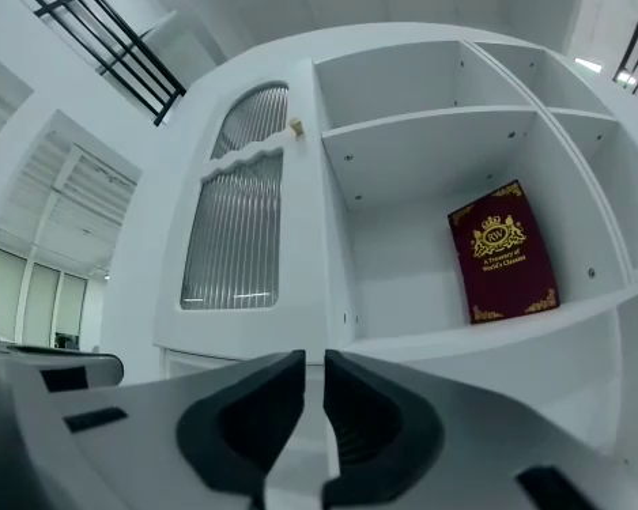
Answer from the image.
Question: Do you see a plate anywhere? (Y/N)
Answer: N.

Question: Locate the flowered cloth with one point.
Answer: Not visible.

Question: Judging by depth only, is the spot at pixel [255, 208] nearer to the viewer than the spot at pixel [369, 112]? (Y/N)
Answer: Y.

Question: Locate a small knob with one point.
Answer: [295, 127]

